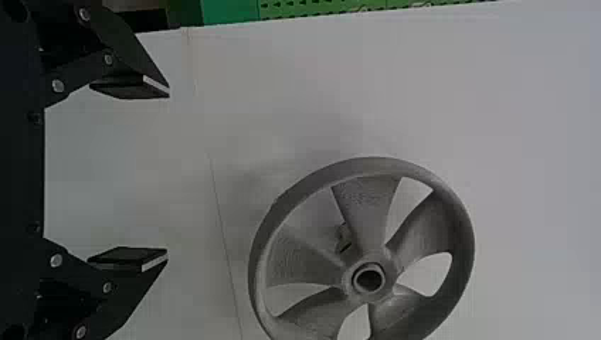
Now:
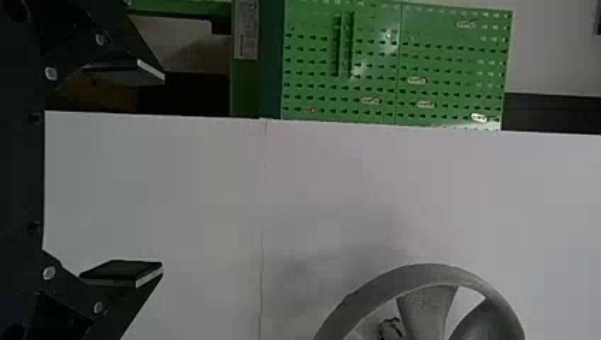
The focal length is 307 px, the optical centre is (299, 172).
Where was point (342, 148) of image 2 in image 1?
[273, 50]
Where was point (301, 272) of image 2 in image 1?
[253, 184]
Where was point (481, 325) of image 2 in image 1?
[427, 213]
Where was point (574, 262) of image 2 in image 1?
[541, 145]
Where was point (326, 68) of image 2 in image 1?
out of view
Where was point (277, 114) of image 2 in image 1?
[200, 19]
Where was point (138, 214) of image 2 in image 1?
[86, 145]
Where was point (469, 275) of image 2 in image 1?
[403, 163]
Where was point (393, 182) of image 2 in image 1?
[333, 80]
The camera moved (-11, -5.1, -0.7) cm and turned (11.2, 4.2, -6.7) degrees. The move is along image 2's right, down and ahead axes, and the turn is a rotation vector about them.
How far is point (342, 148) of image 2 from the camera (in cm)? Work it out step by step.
Same point in image 1: (273, 50)
Lens distortion: small
Without the rotation = (273, 50) rotated by (-11.2, -4.2, 6.7) degrees = (263, 111)
Parallax in x = 263 − 342 = -79 px
Pixels from centre = 263 − 299 = -36 px
Depth = (focal length × move right − pixels from centre × move ahead) / parallax = (307 × (-11) − (-36) × (-0.7)) / (-79) = (-3377 − 25.2) / (-79) = -3402.2 / (-79) = 43.1 cm
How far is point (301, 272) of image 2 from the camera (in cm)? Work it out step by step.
Same point in image 1: (253, 184)
Lens distortion: small
Without the rotation = (253, 184) rotated by (-11.2, -4.2, 6.7) degrees = (223, 239)
Parallax in x = 223 − 301 = -78 px
Pixels from centre = 223 − 299 = -76 px
Depth = (focal length × move right − pixels from centre × move ahead) / parallax = (307 × (-11) − (-76) × (-0.7)) / (-78) = (-3377 − 53.2) / (-78) = -3430.2 / (-78) = 44.0 cm
